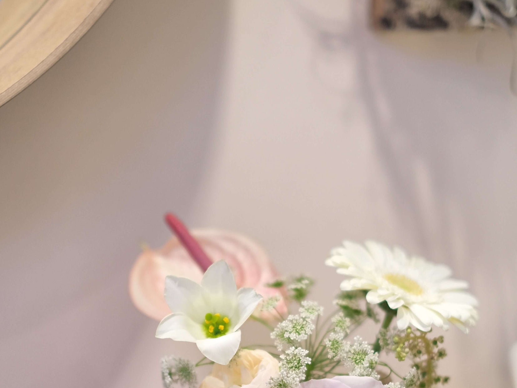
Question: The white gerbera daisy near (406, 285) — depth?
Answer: Its depth is about 70.0 cm.

